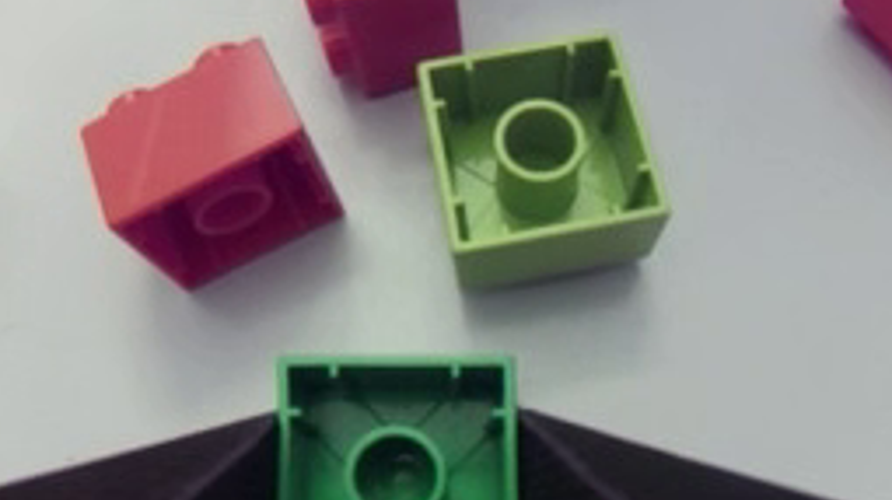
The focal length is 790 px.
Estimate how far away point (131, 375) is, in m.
0.13
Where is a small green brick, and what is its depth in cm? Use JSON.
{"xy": [397, 484], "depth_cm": 10.1}
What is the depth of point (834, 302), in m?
0.12
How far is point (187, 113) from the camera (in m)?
0.11
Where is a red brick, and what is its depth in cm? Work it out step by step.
Location: (211, 162)
Edge pixels: (102, 217), (297, 122)
Size in the image = √((297 - 102)² + (217 - 122)²) = 217 px
True size ≈ 3.1 cm
Depth = focal length · true size / size in the image = 790 · 3.1 / 217 = 11.3 cm
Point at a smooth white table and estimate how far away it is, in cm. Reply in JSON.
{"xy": [813, 281], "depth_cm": 12.1}
